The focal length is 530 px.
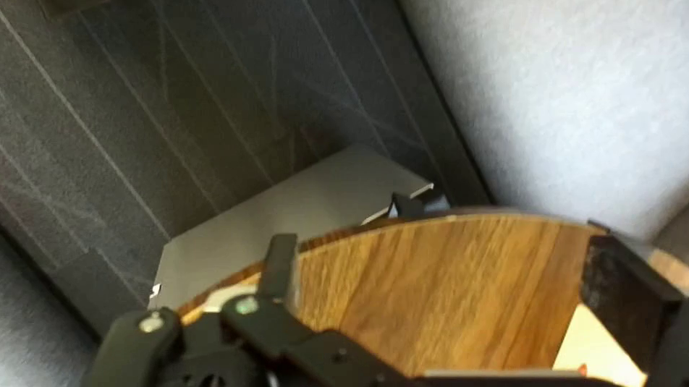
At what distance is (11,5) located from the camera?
4.055 ft

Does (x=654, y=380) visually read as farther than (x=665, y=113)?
No

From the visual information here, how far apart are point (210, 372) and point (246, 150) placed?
4.519 feet

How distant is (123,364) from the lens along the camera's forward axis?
9.4cm

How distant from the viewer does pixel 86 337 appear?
1412 mm

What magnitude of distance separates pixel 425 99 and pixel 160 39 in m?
0.739

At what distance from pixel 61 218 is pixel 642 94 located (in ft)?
4.692

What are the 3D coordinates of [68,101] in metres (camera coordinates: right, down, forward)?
(-0.689, -0.229, 1.322)

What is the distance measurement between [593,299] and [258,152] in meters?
1.357

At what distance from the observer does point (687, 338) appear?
99mm

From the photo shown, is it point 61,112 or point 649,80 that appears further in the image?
point 61,112

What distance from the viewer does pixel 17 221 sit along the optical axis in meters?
1.375

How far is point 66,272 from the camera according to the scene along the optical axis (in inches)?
56.67

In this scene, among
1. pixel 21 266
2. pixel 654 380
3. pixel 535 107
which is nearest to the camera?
pixel 654 380

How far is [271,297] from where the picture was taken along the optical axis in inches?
4.72

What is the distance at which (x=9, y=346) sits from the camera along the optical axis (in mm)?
1092

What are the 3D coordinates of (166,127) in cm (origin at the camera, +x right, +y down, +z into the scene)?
(-46.7, -17.3, 139.3)

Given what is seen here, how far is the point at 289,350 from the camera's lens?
3.67 inches

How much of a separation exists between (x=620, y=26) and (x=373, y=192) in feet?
1.965

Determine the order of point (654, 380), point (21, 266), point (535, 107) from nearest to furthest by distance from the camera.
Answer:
point (654, 380) → point (535, 107) → point (21, 266)

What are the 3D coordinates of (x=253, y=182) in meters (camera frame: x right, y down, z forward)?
(-0.255, -0.030, 1.487)

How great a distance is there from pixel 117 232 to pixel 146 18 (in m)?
0.570

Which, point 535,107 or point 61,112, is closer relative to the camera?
point 535,107
